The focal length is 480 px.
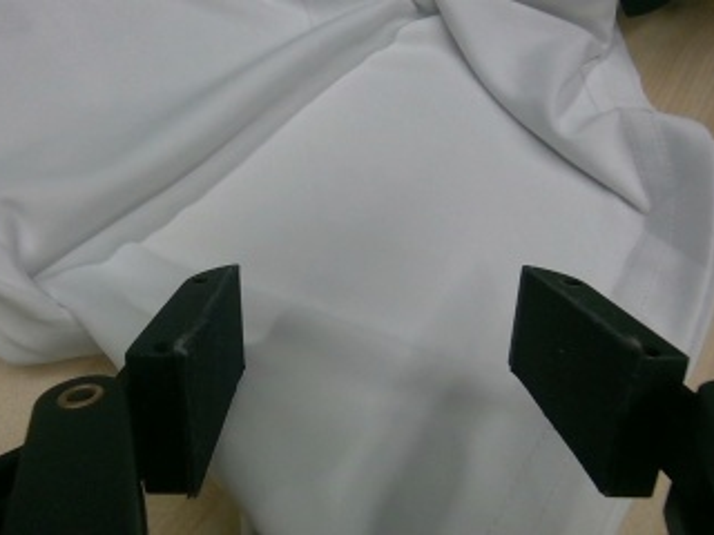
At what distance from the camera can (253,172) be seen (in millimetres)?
148

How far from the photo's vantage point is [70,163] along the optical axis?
0.14 m

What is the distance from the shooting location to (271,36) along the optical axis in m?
0.18

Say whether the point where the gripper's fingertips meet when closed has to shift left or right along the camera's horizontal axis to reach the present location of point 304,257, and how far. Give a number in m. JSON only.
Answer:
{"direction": "left", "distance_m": 0.020}

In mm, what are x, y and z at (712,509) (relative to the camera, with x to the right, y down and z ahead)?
(40, 27, 56)

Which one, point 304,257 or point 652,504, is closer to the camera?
point 652,504

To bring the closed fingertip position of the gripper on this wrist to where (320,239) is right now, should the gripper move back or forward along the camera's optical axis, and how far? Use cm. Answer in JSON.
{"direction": "forward", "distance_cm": 2.6}

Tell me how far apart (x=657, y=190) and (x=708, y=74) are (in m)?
0.08

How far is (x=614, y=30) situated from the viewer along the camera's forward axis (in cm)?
21.8

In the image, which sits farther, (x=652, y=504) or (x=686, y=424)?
(x=652, y=504)

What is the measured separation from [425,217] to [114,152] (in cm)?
9.7

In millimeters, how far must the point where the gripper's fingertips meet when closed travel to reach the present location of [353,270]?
24

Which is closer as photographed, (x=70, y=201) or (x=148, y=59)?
(x=70, y=201)

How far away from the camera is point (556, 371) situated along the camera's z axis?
0.277 feet

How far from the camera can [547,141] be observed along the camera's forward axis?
6.85 inches

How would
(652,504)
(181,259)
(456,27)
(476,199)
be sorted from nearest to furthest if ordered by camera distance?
(652,504)
(181,259)
(476,199)
(456,27)

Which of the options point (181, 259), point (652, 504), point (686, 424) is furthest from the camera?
point (181, 259)

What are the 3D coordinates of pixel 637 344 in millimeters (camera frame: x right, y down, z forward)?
(39, 11, 69)

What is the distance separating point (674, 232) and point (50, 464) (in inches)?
7.09

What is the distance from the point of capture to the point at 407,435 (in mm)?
115

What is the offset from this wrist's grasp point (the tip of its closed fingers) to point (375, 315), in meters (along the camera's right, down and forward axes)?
(0.000, 0.006, 0.017)

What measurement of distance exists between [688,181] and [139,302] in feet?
0.60

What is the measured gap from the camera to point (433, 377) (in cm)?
12.4

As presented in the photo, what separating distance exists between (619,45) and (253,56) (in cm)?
15.7

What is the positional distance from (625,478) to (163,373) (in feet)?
0.22

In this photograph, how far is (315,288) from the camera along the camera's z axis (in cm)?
13.1

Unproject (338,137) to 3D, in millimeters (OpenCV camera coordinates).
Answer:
(-7, -43, 161)
